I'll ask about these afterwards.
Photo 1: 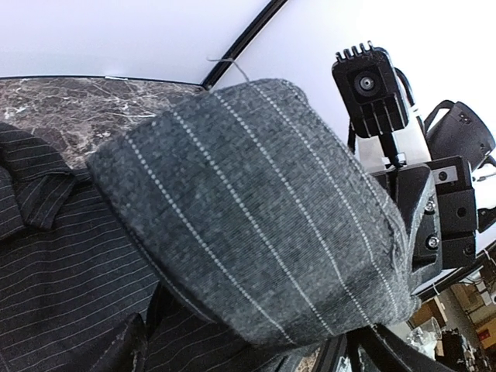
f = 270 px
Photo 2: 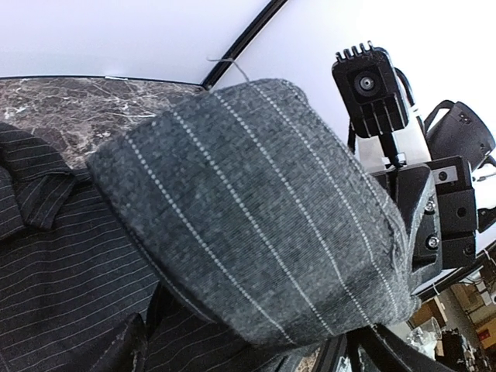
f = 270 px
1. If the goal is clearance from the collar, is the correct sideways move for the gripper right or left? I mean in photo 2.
right
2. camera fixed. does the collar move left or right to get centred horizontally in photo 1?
right
